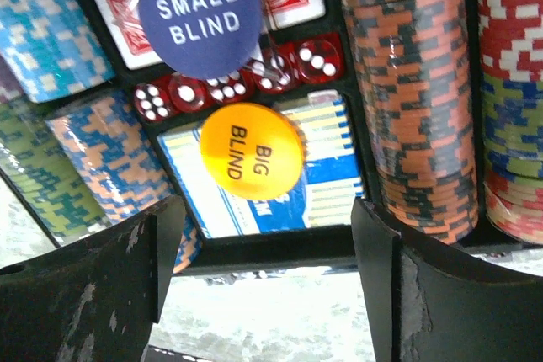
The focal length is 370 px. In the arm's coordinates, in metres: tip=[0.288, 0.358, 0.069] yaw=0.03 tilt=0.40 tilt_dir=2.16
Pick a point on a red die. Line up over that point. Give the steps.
Red die: at (318, 54)
Spot straight below the gripper: (279, 176)
Gap right in the picture ~ 0.015 m
Gap up in the picture ~ 0.054 m
Picture right, in the arm's axes = (cos(yaw), sin(yaw)) = (cos(0.03), sin(0.03)) = (1.000, 0.030)
Picture up, in the arm's axes = (-sin(yaw), cos(yaw)) = (-0.030, 1.000)
Move = gap right * picture right + gap up * picture up = 0.015 * (1.000, 0.030) + 0.054 * (-0.030, 1.000) = (0.013, 0.054) m
Goal = tip + move = (0.288, 0.358) + (0.013, 0.054) = (0.301, 0.412) m
Length of the move = sqrt(0.013**2 + 0.054**2) = 0.056 m
Already lined up (within 0.02 m)? 0.056 >= 0.02, so no
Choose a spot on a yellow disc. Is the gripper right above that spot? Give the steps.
Yellow disc: at (252, 143)
Spot straight below the gripper: (279, 176)
Gap right in the picture ~ -0.012 m
Gap up in the picture ~ 0.015 m
Picture right, in the arm's axes = (cos(yaw), sin(yaw)) = (cos(0.03), sin(0.03)) = (1.000, 0.030)
Picture up, in the arm's axes = (-sin(yaw), cos(yaw)) = (-0.030, 1.000)
Move = gap right * picture right + gap up * picture up = -0.012 * (1.000, 0.030) + 0.015 * (-0.030, 1.000) = (-0.012, 0.015) m
Goal = tip + move = (0.288, 0.358) + (-0.012, 0.015) = (0.276, 0.373) m
Length of the move = sqrt((-0.012)**2 + 0.015**2) = 0.019 m
Lined up (within 0.02 m)? 0.019 < 0.02, so yes
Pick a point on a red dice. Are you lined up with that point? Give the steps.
Red dice: at (189, 96)
Spot straight below the gripper: (279, 176)
Gap right in the picture ~ -0.041 m
Gap up in the picture ~ 0.033 m
Picture right, in the arm's axes = (cos(yaw), sin(yaw)) = (cos(0.03), sin(0.03)) = (1.000, 0.030)
Picture up, in the arm's axes = (-sin(yaw), cos(yaw)) = (-0.030, 1.000)
Move = gap right * picture right + gap up * picture up = -0.041 * (1.000, 0.030) + 0.033 * (-0.030, 1.000) = (-0.042, 0.032) m
Goal = tip + move = (0.288, 0.358) + (-0.042, 0.032) = (0.246, 0.390) m
Length of the move = sqrt((-0.042)**2 + 0.032**2) = 0.053 m
Lined up (within 0.02 m)? 0.053 >= 0.02, so no
